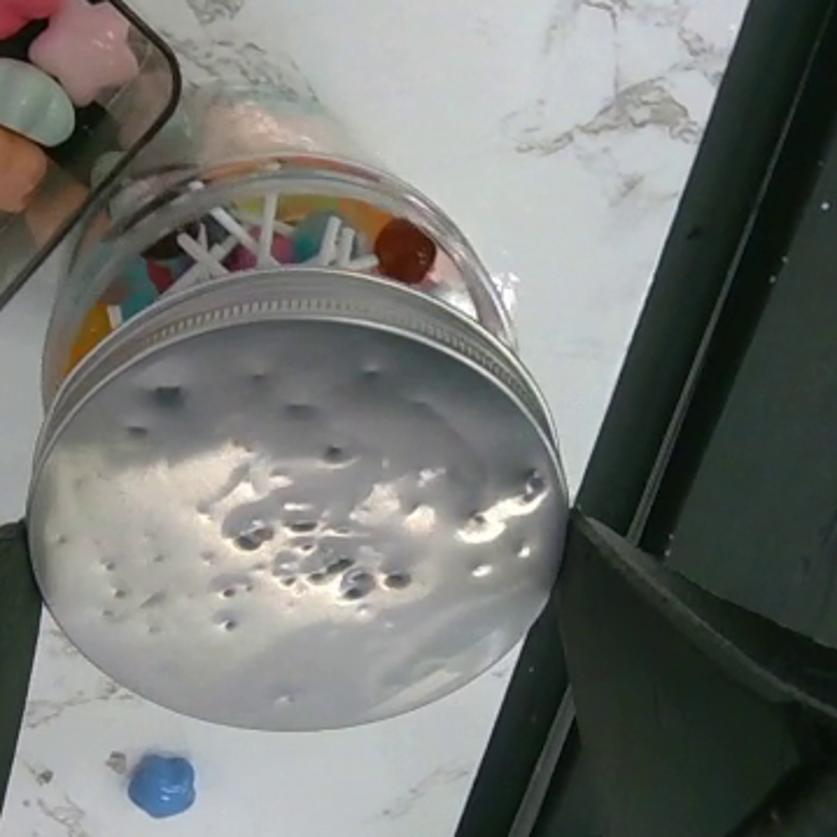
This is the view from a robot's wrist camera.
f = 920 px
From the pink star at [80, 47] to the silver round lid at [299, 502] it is 13cm.
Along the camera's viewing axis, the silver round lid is 13cm out.
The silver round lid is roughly 8cm across.
